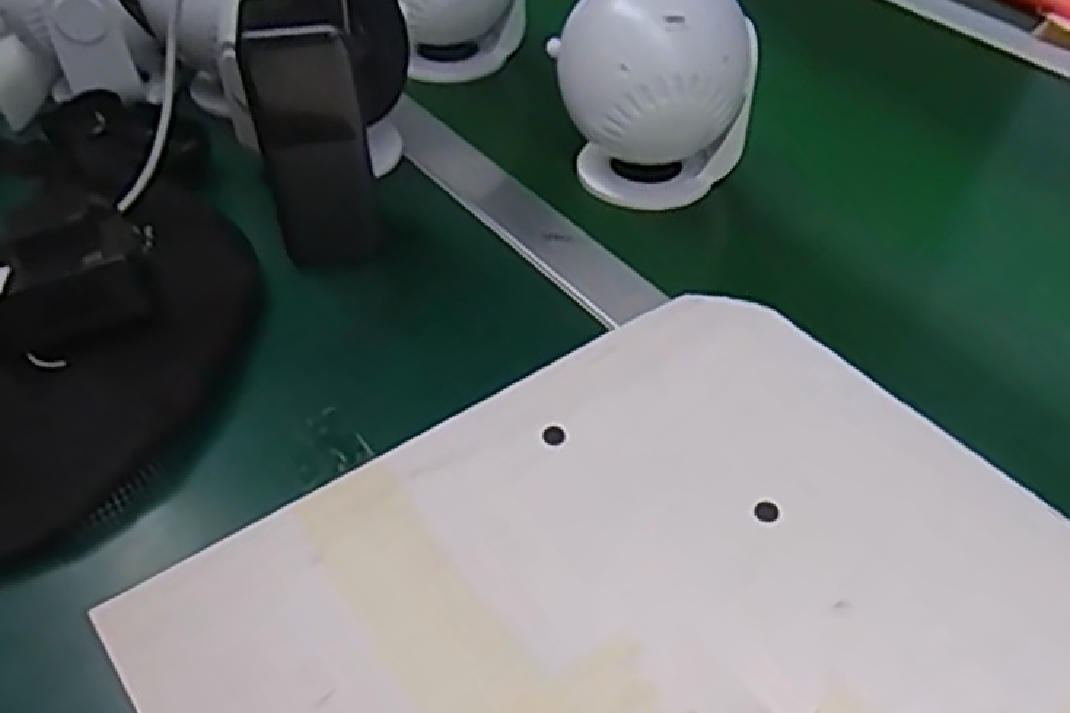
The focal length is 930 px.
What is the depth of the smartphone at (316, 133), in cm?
48.2
